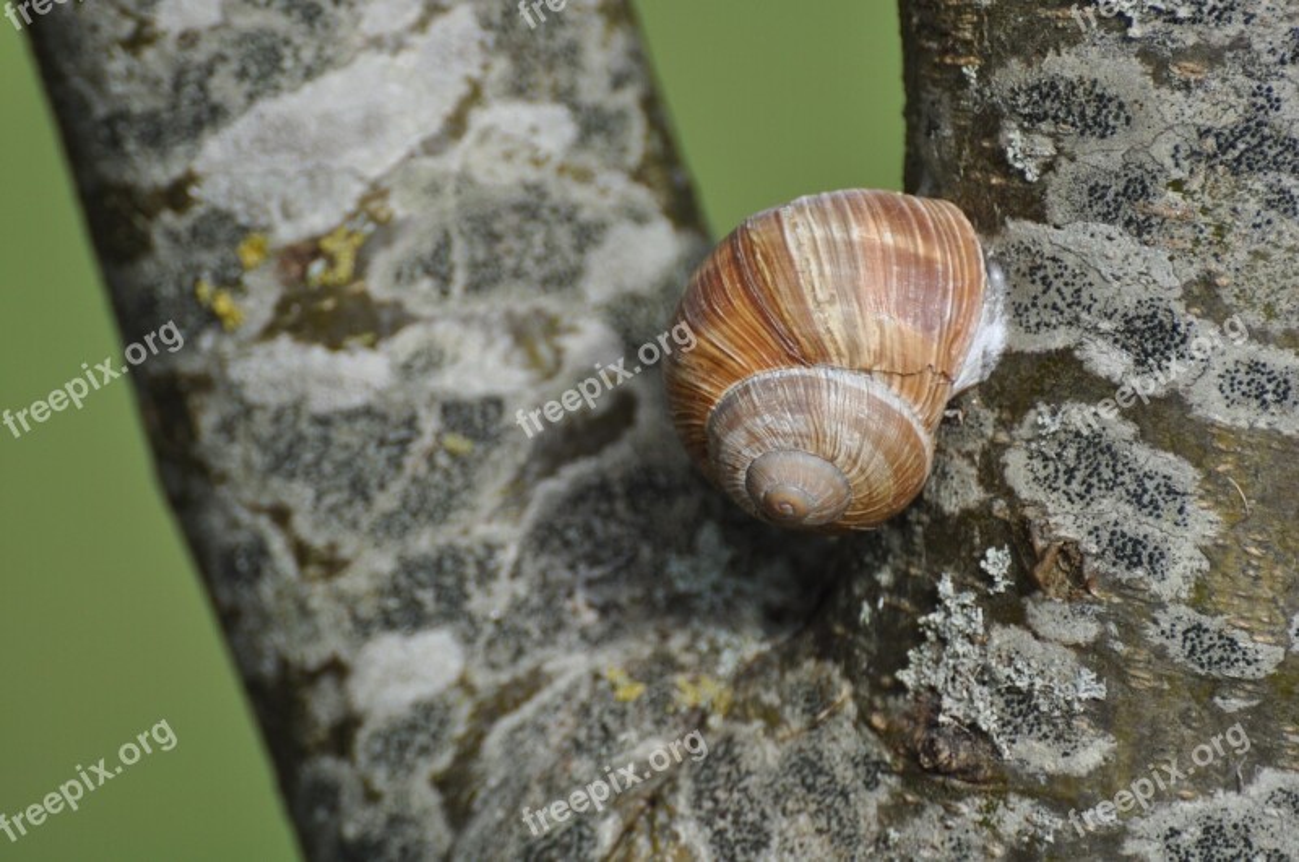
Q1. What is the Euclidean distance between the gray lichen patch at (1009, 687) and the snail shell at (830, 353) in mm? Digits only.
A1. 42

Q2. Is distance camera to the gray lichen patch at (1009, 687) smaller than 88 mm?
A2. no

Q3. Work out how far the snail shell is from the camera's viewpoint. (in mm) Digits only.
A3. 206

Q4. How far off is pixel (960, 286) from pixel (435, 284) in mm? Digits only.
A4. 66

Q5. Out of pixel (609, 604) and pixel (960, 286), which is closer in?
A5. pixel (960, 286)

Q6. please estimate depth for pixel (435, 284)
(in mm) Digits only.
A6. 229

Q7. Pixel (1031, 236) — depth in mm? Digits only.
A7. 198

